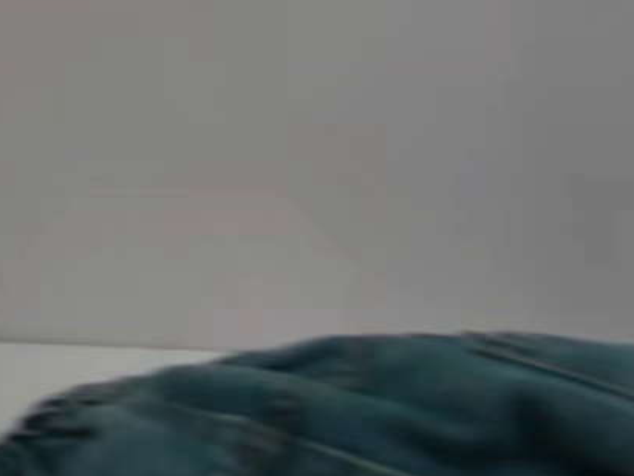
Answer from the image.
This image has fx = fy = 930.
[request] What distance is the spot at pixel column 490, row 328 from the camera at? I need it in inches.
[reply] 18.3 inches.
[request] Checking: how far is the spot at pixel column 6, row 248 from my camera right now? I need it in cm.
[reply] 61.8 centimeters.
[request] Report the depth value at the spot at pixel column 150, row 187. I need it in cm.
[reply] 54.2 centimeters.
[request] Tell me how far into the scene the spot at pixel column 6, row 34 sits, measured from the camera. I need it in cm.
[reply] 56.0 centimeters.
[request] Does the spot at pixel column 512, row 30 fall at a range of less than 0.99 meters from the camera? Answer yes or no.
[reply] Yes.
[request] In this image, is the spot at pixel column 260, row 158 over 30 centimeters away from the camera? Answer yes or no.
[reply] Yes.
